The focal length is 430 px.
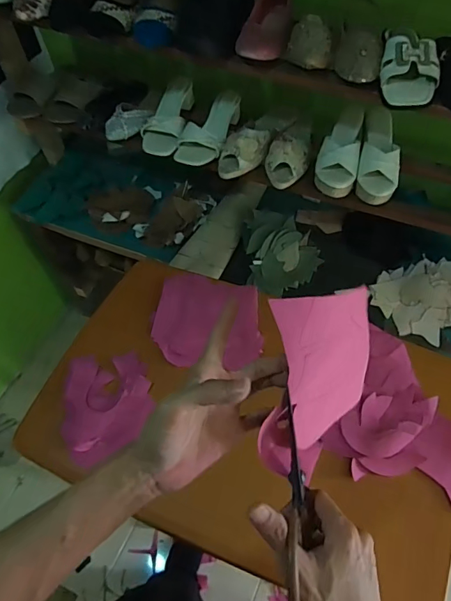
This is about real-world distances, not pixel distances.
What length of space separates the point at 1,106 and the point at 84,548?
3.771 ft

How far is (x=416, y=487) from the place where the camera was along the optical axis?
2.341 ft

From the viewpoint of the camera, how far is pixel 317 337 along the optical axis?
1.314 feet

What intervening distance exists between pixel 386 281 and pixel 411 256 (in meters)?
0.093

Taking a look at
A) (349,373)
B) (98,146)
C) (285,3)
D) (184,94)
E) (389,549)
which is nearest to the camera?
(349,373)

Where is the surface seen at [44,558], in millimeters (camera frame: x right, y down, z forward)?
(-141, 201, 348)

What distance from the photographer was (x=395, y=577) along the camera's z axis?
2.173ft

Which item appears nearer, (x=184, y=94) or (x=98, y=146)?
(x=184, y=94)

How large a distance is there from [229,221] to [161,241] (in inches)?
7.34

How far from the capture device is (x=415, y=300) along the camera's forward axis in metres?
0.994

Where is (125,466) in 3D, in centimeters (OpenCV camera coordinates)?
(-8.3, 13.7, 36.6)

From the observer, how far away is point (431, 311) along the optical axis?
97.0cm

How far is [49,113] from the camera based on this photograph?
1.036 metres

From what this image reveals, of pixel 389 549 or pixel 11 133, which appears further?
pixel 11 133

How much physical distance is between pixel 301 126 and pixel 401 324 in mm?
523

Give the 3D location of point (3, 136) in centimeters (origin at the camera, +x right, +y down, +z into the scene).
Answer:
(-60.9, -45.1, 119.5)

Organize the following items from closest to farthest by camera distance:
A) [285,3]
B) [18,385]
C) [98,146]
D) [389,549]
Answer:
[389,549], [285,3], [98,146], [18,385]

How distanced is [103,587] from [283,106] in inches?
55.99

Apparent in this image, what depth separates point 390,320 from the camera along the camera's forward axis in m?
1.003

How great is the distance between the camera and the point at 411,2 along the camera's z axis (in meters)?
0.836

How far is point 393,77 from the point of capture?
2.225 ft

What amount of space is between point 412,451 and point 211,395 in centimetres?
55.8

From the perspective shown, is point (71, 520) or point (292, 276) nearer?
point (71, 520)
